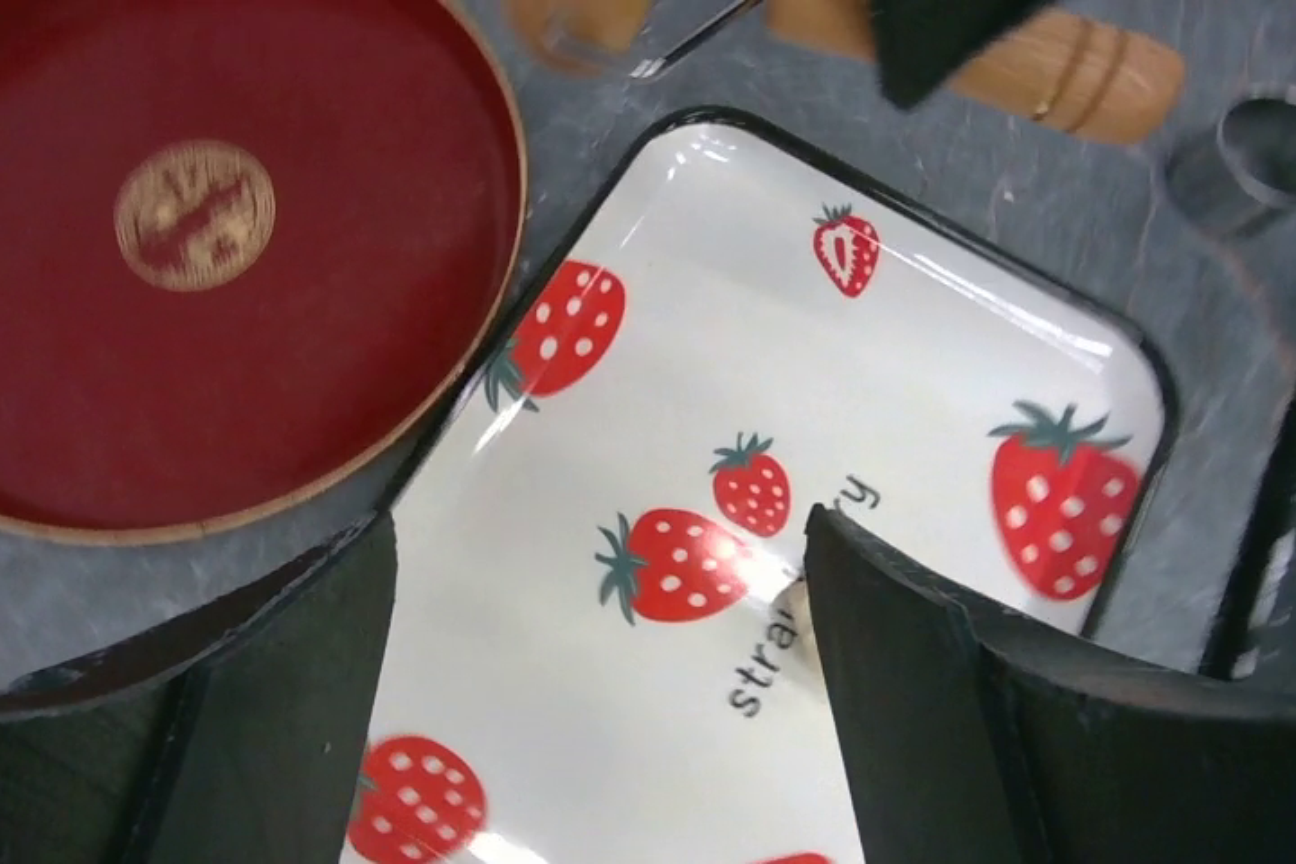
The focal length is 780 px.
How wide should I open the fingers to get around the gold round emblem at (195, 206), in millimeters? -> about 71 millimeters
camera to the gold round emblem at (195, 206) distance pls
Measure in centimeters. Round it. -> about 35 centimeters
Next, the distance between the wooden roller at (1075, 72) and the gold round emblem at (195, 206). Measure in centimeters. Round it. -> about 35 centimeters
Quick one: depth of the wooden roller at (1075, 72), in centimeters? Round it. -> about 21 centimeters
